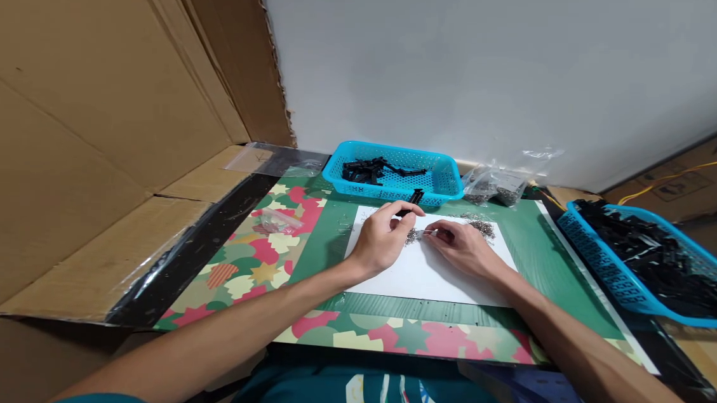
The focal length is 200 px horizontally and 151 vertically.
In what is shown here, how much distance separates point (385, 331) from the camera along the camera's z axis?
0.243m

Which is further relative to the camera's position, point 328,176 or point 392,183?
point 392,183

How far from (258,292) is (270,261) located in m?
0.055

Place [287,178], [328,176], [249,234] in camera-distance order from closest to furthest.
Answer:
[249,234]
[328,176]
[287,178]

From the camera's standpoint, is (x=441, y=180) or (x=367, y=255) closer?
(x=367, y=255)

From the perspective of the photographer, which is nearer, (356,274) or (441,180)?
(356,274)

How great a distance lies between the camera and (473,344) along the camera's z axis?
9.15 inches

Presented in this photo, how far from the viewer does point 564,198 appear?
0.476 meters

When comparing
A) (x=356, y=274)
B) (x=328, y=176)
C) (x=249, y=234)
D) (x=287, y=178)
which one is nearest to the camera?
(x=356, y=274)

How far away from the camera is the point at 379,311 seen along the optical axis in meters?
0.261

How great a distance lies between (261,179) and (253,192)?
50 millimetres

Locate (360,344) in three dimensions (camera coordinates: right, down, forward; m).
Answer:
(0.002, 0.226, 0.232)

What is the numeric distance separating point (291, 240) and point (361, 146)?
0.350m

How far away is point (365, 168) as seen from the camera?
483 mm

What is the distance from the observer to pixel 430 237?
0.336m

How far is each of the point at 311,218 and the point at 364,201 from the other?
0.116 m

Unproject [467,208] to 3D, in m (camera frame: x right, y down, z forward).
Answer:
(0.246, 0.020, 0.434)

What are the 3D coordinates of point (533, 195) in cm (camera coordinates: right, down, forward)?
(44.7, -2.0, 47.1)

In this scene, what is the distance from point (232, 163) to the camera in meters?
0.479

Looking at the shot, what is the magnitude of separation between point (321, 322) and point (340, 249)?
0.127 m

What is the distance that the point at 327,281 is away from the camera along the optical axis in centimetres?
23.1

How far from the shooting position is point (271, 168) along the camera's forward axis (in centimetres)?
48.9

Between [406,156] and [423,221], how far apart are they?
0.769 ft
